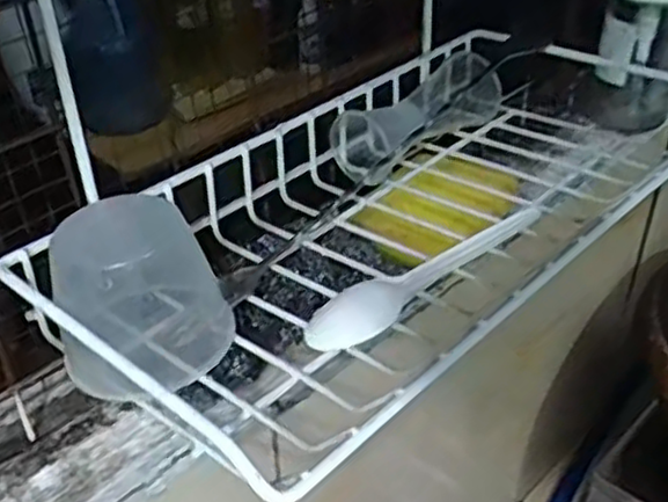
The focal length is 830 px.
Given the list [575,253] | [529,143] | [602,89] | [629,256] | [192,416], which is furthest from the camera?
[629,256]

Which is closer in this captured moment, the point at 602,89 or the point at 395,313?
the point at 395,313

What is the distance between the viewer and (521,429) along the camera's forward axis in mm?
742

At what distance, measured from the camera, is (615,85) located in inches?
25.56

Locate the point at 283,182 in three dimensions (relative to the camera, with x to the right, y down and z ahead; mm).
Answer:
(-28, -37, 456)

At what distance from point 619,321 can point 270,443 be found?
1.552 ft

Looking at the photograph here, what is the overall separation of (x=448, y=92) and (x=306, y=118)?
5.13 inches

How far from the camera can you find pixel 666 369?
24.83 inches

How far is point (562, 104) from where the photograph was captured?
72.2 cm

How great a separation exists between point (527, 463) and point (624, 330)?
0.156 meters

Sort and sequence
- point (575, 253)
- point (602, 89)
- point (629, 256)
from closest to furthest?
point (575, 253), point (602, 89), point (629, 256)

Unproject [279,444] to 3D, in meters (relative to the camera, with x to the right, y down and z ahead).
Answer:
(-0.028, 0.100, 0.423)

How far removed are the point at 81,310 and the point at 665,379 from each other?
1.574 feet

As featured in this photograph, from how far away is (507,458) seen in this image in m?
0.764

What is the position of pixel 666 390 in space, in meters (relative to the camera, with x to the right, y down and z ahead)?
(0.254, 0.106, 0.638)

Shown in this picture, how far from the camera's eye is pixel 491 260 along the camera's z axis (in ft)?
1.296

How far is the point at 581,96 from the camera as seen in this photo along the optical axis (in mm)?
694

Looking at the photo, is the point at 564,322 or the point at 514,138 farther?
the point at 564,322

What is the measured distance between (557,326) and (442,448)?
16.7 centimetres

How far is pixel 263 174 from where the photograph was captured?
459mm

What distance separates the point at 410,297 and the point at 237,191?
0.121m

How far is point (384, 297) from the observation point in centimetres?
37.4

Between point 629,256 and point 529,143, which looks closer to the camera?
point 529,143
